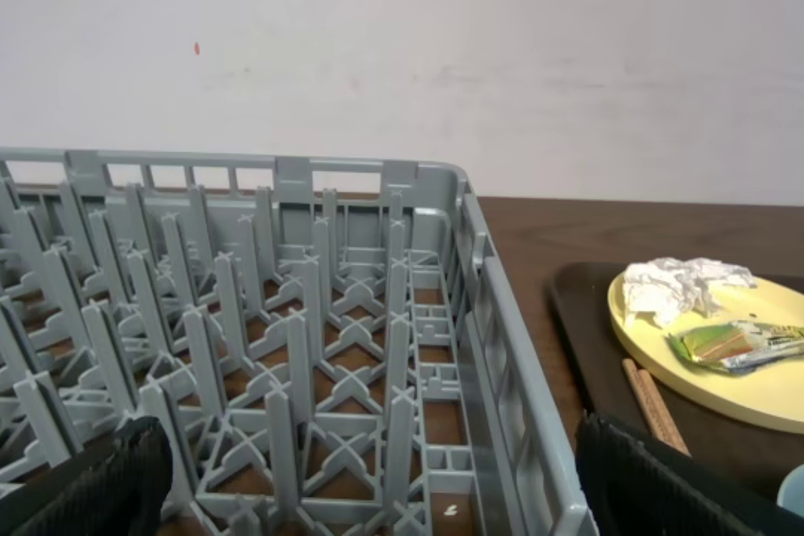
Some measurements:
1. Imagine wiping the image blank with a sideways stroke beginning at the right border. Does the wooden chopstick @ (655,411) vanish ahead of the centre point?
Yes.
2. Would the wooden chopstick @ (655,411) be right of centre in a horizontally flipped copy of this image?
No.
